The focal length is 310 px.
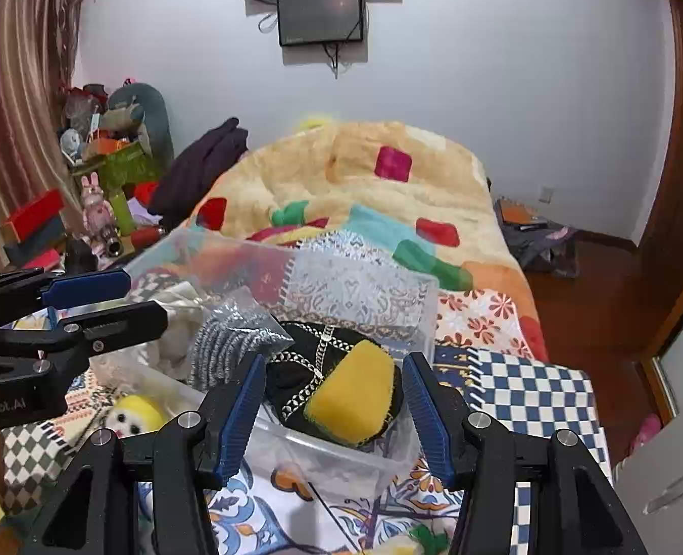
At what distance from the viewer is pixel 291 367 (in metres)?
0.186

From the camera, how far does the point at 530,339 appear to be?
1.181 feet

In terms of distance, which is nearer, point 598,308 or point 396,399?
point 396,399

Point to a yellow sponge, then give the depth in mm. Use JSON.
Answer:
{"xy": [353, 396], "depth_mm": 155}

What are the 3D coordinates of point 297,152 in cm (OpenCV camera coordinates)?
(-11.1, -32.0, 74.8)

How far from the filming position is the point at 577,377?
0.741 feet

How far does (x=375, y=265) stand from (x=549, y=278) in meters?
1.327

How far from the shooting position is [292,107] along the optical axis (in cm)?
140.0

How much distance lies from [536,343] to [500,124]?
1.357 m

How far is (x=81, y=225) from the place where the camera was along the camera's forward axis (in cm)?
128.1

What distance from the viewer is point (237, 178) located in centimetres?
76.3

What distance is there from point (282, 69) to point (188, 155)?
2.615ft

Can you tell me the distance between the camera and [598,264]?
135.4cm

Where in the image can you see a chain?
(318, 374)

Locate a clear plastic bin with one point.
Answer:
(390,314)

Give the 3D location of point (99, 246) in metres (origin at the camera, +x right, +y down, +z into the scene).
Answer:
(-0.826, -0.113, 0.830)

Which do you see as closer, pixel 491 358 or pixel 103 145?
pixel 491 358

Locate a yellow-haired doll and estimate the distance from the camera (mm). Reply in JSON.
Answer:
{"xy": [137, 414], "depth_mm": 155}

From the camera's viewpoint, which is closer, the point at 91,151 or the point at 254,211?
the point at 254,211

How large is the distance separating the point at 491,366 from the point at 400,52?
1447 millimetres

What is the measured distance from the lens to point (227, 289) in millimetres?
321

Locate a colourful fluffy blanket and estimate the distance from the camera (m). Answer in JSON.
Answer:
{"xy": [381, 175], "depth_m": 0.700}

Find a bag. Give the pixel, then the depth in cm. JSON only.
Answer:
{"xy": [224, 349], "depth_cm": 18.9}
